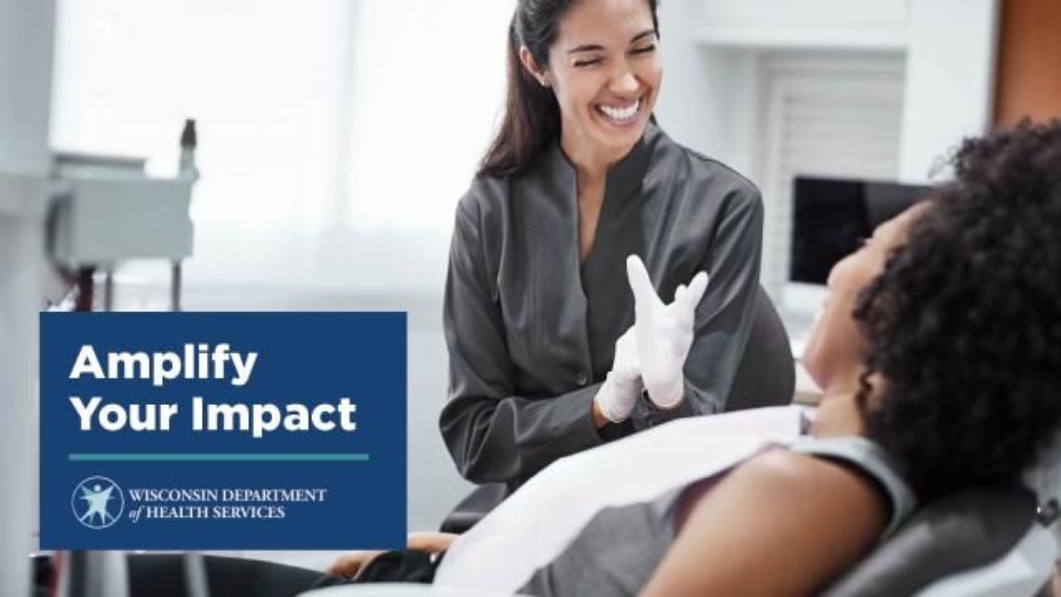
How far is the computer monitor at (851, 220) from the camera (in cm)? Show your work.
Edge pixels: (792, 189), (932, 189)
Physical size ≈ 35.1 cm
Size in the image = 932 - 792 = 140 px
Focal length ≈ 1440 px
Distance = focal length · physical size / size in the image = 1440 · 35.1 / 140 = 361.0 cm
